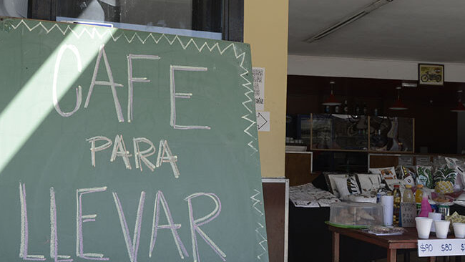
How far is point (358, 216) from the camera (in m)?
3.578
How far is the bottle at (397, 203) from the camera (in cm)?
369.7
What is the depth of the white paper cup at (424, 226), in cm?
311.9
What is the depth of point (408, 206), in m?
3.557
